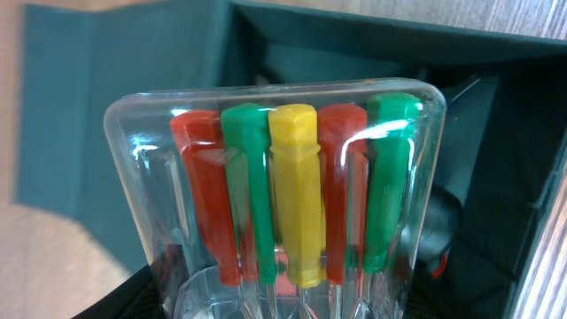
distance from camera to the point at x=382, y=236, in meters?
0.068 m
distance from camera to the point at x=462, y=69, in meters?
0.186 m
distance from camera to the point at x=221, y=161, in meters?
0.062 m
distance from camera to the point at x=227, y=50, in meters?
0.164 m
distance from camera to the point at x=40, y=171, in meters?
0.291 m
